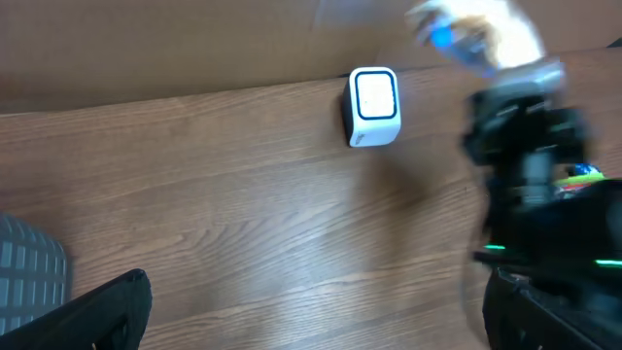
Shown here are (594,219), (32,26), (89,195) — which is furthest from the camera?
(89,195)

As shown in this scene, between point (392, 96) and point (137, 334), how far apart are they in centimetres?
53.9

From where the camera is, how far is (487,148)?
0.297m

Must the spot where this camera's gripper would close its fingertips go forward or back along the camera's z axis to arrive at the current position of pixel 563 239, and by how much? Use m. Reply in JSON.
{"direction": "forward", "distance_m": 0.135}

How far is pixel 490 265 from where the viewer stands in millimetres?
286

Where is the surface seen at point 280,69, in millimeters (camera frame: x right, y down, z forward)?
(-63, -199, 592)

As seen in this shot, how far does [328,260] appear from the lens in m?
0.519

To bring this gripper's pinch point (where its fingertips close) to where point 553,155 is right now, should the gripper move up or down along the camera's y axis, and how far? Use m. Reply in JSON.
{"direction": "up", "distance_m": 0.052}

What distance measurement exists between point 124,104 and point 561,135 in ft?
2.066

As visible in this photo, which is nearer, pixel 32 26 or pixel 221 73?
pixel 32 26

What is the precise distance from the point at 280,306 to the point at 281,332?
0.121ft

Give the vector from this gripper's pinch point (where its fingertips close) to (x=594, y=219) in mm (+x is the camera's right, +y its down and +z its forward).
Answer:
(194, -4, 120)

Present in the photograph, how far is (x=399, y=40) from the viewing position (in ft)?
1.949

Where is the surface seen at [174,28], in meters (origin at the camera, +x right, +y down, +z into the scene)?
(-0.204, -0.215, 0.458)

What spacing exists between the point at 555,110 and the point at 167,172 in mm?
525

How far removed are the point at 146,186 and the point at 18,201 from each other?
18.2cm

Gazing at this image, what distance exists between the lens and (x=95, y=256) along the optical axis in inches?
18.46

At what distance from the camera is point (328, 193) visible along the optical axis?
0.559m

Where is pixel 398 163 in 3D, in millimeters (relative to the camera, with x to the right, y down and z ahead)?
(162, -23, 603)

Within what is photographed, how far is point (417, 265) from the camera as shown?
53.8cm

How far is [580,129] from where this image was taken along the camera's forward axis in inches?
10.29

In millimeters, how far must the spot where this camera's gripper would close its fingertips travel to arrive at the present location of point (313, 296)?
430

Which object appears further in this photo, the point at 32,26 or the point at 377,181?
the point at 377,181

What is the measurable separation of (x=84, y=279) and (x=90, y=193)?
131mm

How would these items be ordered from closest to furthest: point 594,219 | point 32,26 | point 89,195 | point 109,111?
point 594,219 → point 32,26 → point 89,195 → point 109,111

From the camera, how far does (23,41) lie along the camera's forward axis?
42.5 cm

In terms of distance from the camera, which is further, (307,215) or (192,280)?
(307,215)
